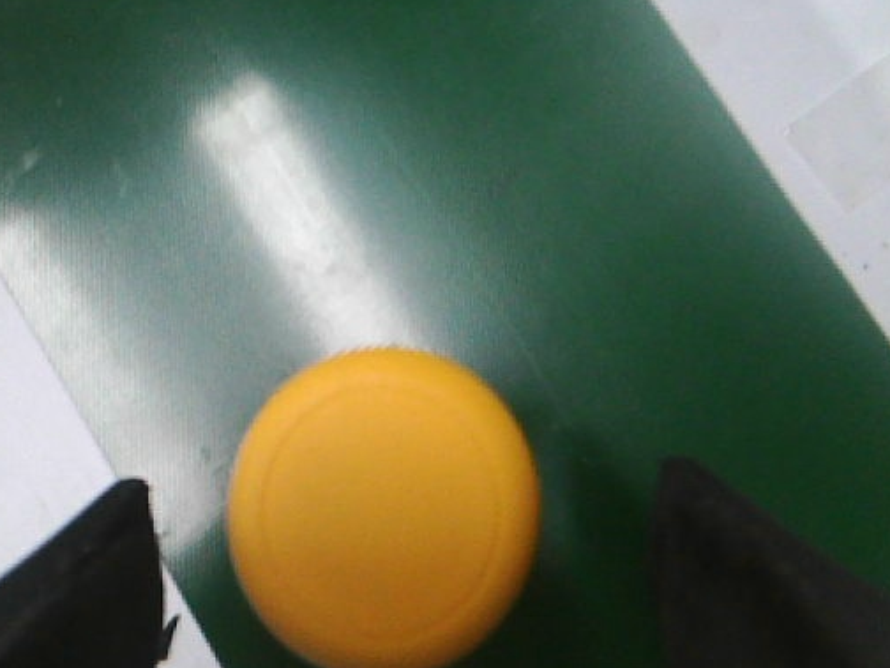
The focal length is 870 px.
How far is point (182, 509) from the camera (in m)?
0.178
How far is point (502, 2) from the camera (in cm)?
19.1
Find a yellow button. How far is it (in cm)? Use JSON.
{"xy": [385, 518], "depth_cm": 9.2}
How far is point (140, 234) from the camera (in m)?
0.186
